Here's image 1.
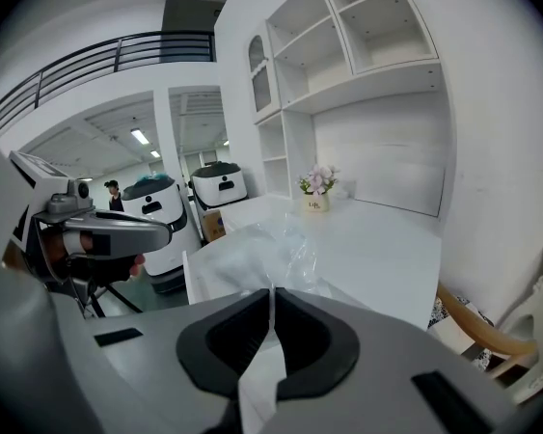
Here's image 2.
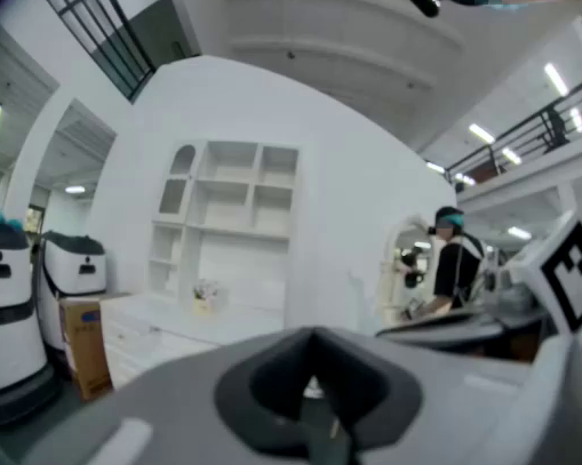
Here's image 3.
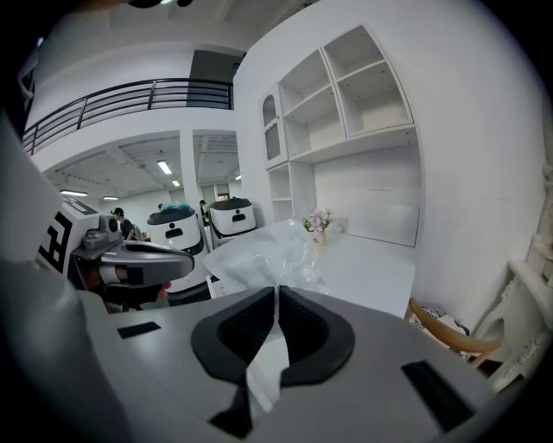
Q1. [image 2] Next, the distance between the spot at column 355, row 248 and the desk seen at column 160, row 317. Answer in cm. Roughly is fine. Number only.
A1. 132

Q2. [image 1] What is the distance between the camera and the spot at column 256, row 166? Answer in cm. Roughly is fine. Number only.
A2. 157

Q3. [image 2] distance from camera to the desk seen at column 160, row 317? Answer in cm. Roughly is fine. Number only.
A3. 70

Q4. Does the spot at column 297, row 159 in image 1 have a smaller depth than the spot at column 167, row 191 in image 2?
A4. Yes

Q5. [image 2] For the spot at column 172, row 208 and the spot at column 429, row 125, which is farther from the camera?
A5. spot at column 429, row 125

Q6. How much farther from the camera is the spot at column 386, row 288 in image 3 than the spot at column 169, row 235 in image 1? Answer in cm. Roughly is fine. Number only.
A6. 16

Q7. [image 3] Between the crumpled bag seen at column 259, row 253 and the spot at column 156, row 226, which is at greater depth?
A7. spot at column 156, row 226

